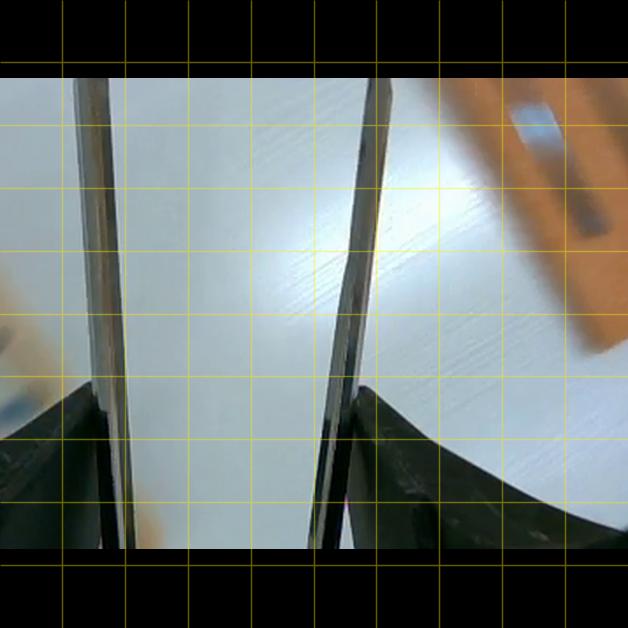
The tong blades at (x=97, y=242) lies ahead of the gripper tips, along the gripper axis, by 18.8 centimeters.
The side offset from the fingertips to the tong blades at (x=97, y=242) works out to 7.9 centimeters left.
